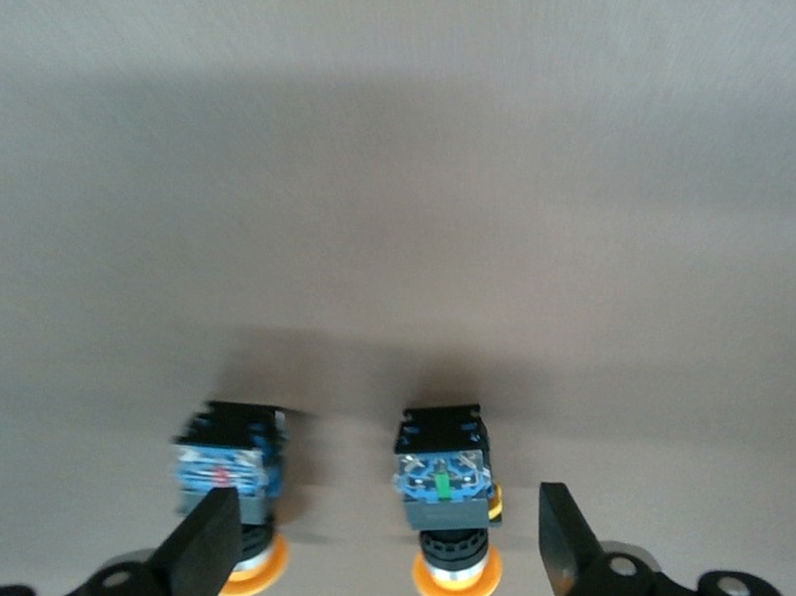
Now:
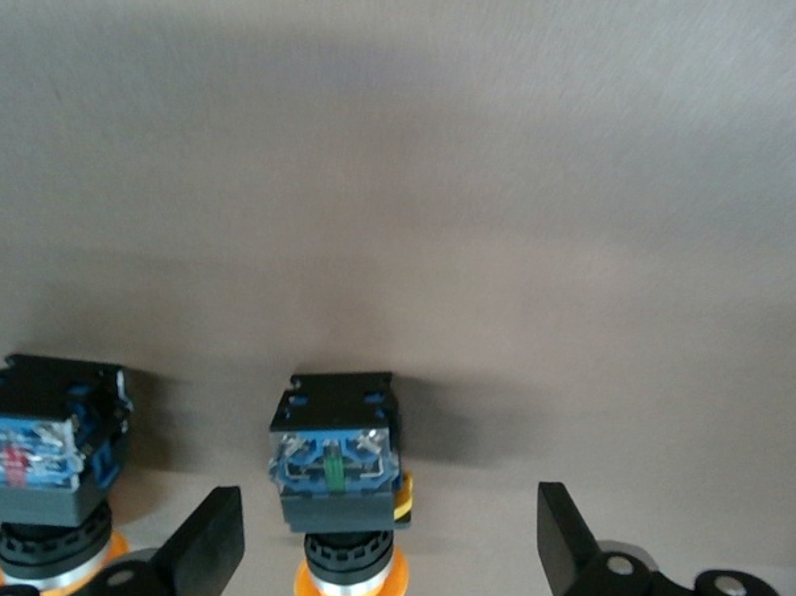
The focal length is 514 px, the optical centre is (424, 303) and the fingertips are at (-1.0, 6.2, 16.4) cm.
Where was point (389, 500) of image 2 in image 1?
[484, 504]
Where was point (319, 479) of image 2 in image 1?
[431, 488]
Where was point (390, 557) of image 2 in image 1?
[486, 549]
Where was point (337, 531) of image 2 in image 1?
[446, 529]
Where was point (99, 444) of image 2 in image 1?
[271, 465]
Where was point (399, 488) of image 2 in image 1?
[492, 495]
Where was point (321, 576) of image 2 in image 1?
[435, 564]
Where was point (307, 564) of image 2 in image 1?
[422, 555]
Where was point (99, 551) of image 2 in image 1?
[268, 544]
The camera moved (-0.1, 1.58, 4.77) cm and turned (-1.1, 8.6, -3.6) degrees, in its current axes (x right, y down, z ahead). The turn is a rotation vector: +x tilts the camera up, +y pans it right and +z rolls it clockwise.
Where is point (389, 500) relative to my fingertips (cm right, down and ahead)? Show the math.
Same point in image 1: (484, 504)
Lens distortion: small
With the camera's turn undone = (484, 504) rotated by (1.1, -8.6, 3.6) degrees = (394, 493)
Disparity in y = 493 − 500 = -7 px, too small to triangulate
Depth by eye ≈ 14.9 cm
Right of the camera = (x − centre x) × depth ÷ focal length = (389 − 424) × 14.9 ÷ 514 = -1.0 cm
Down from the camera = (y − centre y) × depth ÷ focal length = (500 − 303) × 14.9 ÷ 514 = 5.7 cm
From the fingertips = (right, down, depth) − fingertips = (-1.0, 5.7, 14.9) − (-1.0, 6.2, 16.4) = (0.0, -0.5, -1.5) cm
Would closing now pinch that exact spot? yes
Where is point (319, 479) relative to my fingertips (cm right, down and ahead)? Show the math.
Same point in image 1: (431, 488)
Lens distortion: small
With the camera's turn undone = (431, 488) rotated by (1.1, -8.6, 3.6) degrees = (342, 477)
Disparity in x = 342 − 319 = 23 px
Pixels from centre = 342 − 424 = -82 px
Depth = (focal length × move right − pixels from centre × move ahead) ÷ disparity = (514 × (-0.1) − (-82) × 4.77) ÷ 23 = (-51.4 − (-391.14)) ÷ 23 = 339.74 ÷ 23 = 14.8 cm
Right of the camera = (x − centre x) × depth ÷ focal length = (319 − 424) × 14.8 ÷ 514 = -3.0 cm
Down from the camera = (y − centre y) × depth ÷ focal length = (479 − 303) × 14.8 ÷ 514 = 5.1 cm
From the fingertips = (right, down, depth) − fingertips = (-3.0, 5.1, 14.8) − (-1.0, 6.2, 16.4) = (-2.0, -1.1, -1.6) cm
Would closing now pinch that exact spot? maybe
